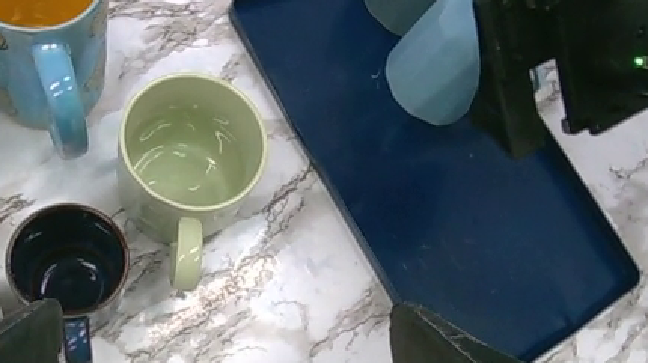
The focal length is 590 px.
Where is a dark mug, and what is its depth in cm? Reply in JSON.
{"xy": [67, 258], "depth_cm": 37.7}
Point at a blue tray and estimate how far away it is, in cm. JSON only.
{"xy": [489, 238], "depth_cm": 47.5}
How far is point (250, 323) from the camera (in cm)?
41.0
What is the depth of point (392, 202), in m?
0.46
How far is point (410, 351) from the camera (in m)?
0.13
